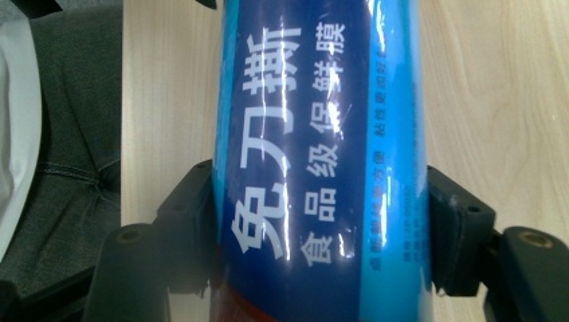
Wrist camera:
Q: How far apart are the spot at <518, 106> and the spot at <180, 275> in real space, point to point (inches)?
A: My estimate is 8.6 in.
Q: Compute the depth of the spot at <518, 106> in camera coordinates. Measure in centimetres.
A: Maybe 18.4 cm.
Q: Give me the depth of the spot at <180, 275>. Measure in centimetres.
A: 6.8 cm.
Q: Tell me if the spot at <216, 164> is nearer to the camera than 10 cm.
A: Yes
